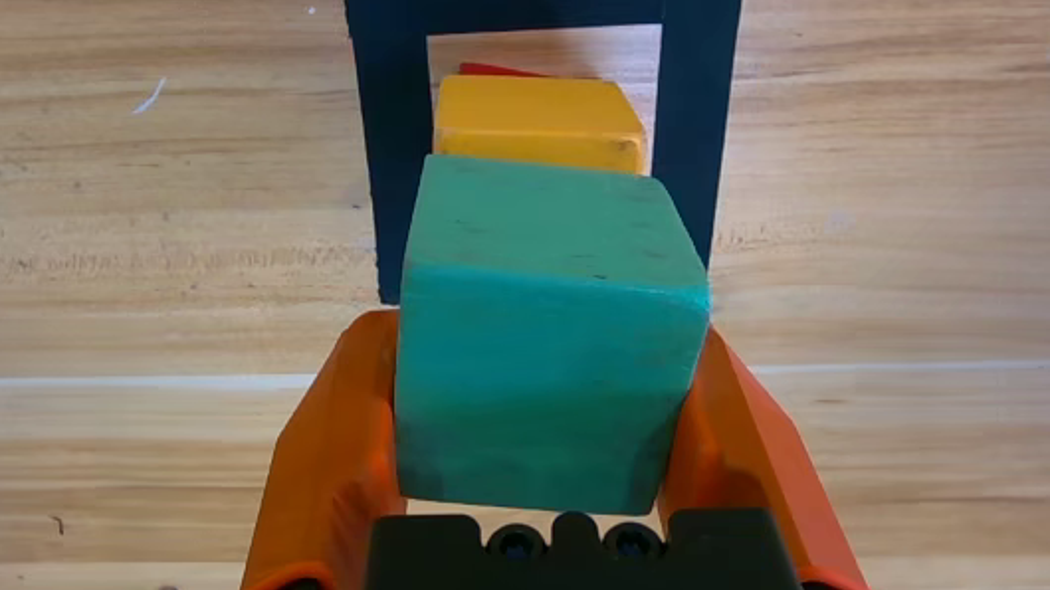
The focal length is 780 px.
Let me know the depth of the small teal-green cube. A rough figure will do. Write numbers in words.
Four inches.
